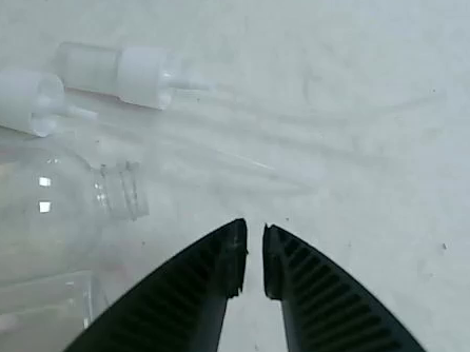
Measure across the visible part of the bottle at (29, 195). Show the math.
Physical span ~ 5.2 cm
Endpoints: (20, 144), (43, 274)
Apparent span = sqrt((43 - 20)**2 + (274 - 144)**2) = 132 px
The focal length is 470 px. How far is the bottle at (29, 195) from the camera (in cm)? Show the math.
Distance = focal length * physical span / apparent span = 470 * 5.2 / 132 = 18.5 cm
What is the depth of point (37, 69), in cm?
19.8
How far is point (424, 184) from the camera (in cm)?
21.0
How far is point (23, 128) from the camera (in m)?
0.182
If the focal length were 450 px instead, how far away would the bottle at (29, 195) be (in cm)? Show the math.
Distance = focal length * physical span / apparent span = 450 * 5.2 / 132 = 17.7 cm
